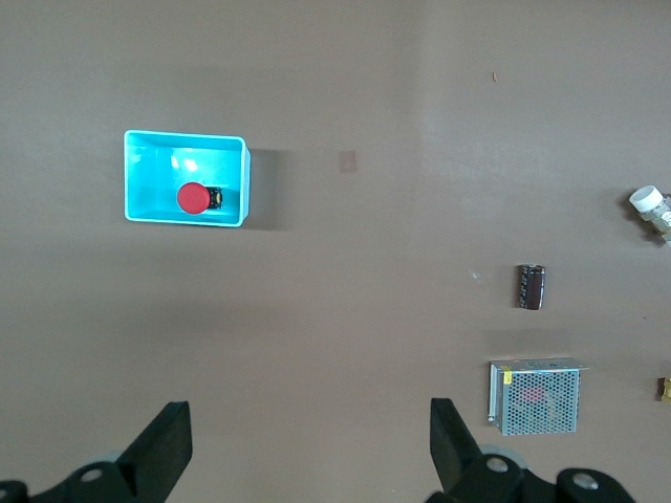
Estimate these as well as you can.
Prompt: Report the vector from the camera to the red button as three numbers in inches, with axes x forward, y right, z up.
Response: (19.2, -6.9, 2.8)

